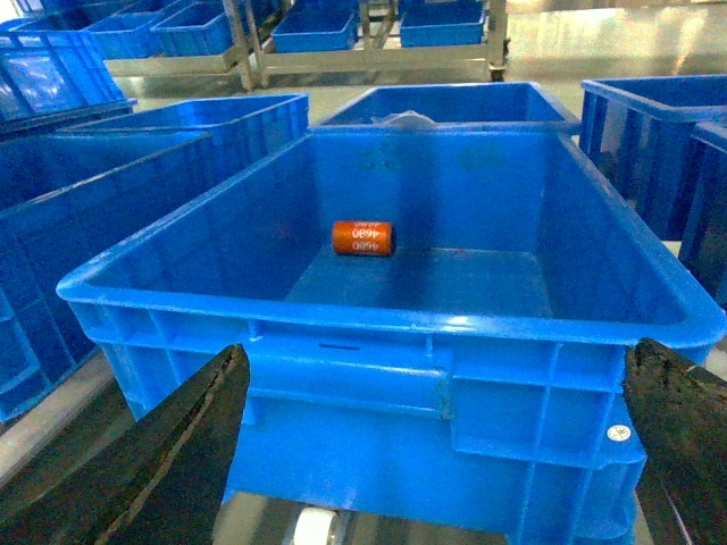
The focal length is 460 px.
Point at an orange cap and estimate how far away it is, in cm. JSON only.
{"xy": [354, 237], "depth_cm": 60.4}
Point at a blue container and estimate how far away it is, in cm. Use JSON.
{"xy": [640, 122], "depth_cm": 61.0}
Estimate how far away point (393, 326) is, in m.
0.190
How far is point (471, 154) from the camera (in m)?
0.558
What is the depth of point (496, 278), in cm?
55.2
